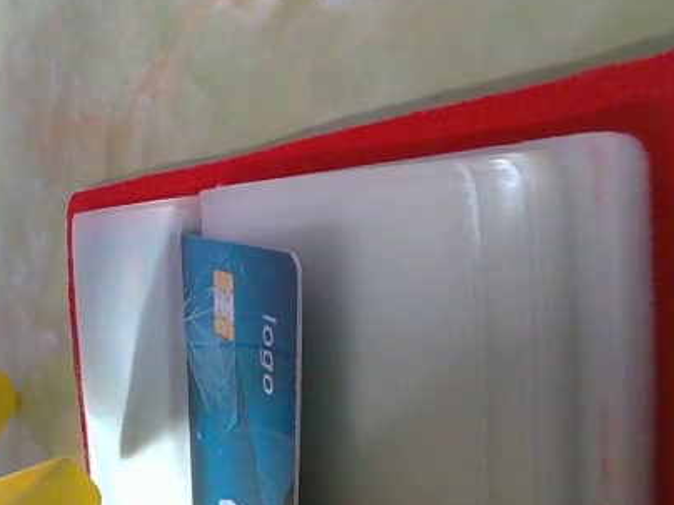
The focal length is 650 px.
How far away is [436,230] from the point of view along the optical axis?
0.08 metres

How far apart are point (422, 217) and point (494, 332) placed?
1.6 centimetres

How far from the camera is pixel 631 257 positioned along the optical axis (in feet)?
0.21

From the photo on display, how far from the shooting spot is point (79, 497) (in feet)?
0.47

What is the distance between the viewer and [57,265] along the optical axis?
0.629ft

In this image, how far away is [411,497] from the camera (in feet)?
0.27

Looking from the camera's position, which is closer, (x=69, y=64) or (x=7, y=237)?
(x=69, y=64)

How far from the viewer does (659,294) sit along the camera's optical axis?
0.07 m

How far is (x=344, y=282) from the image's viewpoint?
0.09 metres

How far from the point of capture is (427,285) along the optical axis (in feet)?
0.26

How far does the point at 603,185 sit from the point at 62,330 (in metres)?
0.17

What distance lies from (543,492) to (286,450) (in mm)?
37

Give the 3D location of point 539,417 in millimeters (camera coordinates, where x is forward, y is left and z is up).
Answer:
(70, -22, -18)

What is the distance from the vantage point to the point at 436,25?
9.0 cm

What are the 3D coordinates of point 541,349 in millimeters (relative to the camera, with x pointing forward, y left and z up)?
(70, -21, -10)

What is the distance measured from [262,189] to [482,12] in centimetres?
4.0

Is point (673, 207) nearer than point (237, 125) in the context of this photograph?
Yes

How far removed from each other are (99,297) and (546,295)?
114 millimetres

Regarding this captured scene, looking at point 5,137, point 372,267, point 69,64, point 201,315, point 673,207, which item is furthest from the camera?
point 5,137

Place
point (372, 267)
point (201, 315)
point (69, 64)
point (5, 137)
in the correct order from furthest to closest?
point (5, 137) → point (69, 64) → point (201, 315) → point (372, 267)

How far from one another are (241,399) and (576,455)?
0.172 ft

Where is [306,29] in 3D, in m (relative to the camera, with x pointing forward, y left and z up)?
(0.108, 0.005, 0.036)

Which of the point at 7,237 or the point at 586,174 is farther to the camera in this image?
the point at 7,237
